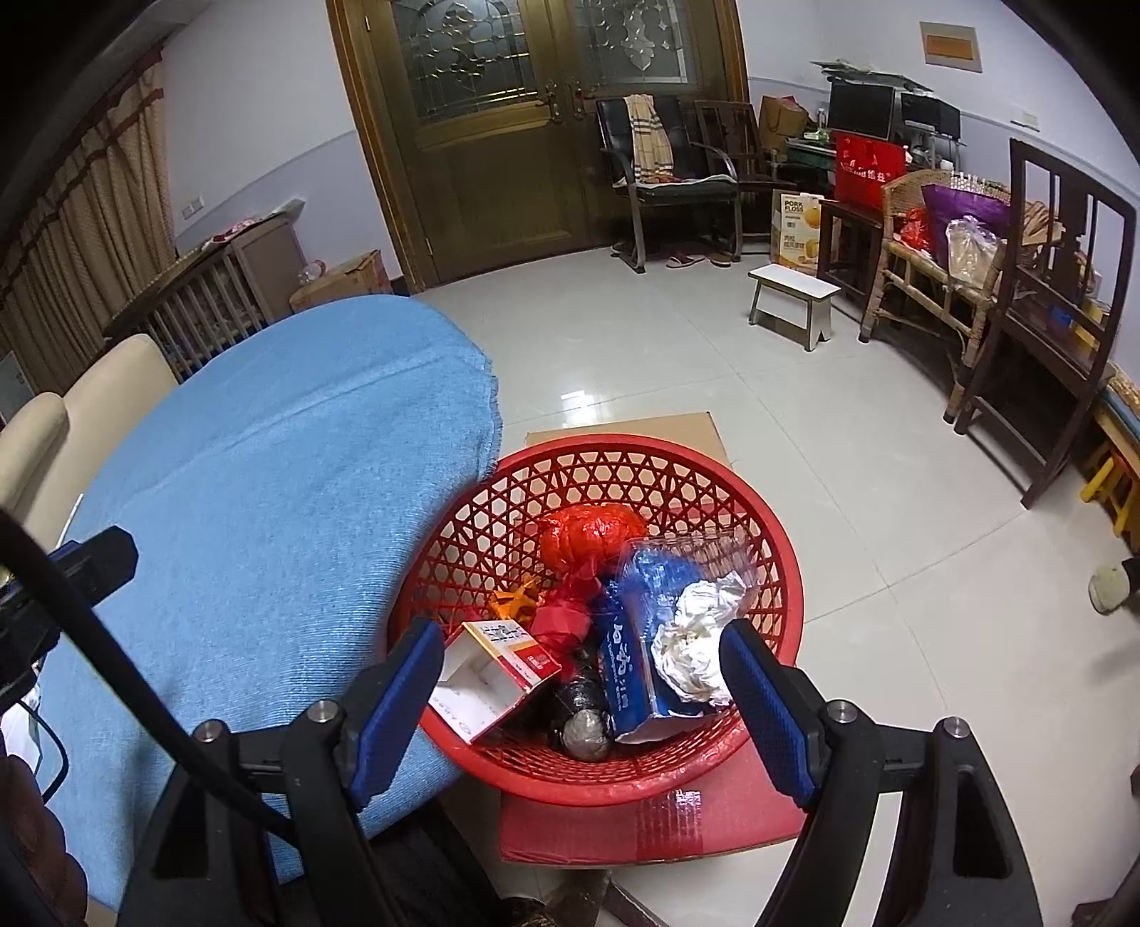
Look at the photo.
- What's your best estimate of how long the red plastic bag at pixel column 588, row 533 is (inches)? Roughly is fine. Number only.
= 3
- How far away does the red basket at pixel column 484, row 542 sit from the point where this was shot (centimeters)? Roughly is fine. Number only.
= 34
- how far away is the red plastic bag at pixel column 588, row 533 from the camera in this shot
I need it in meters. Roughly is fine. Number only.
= 0.31
